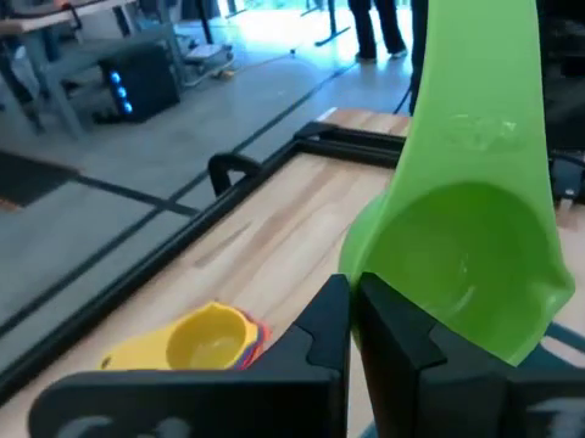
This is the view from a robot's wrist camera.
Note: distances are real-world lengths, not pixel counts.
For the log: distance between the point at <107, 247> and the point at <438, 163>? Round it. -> ~1.95 metres
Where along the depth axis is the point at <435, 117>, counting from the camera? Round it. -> ~0.10 metres
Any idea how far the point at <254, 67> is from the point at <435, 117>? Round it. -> ~4.09 metres
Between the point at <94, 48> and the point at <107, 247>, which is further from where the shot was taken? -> the point at <94, 48>
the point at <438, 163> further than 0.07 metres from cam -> yes
